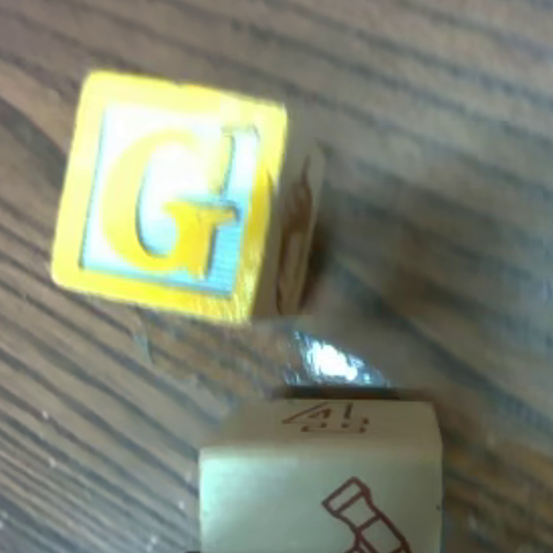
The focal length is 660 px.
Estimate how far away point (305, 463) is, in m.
0.08
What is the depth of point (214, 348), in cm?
12.0
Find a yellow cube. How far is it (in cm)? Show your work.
Pixel: (190, 206)
Edges: (169, 310), (211, 90)
Apparent span = sqrt((211 - 169)**2 + (310 - 90)**2) = 224 px
Actual span ~ 3.0 cm
Distance = focal length * actual span / apparent span = 660 * 3.0 / 224 = 8.8 cm
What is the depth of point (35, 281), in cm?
12.4
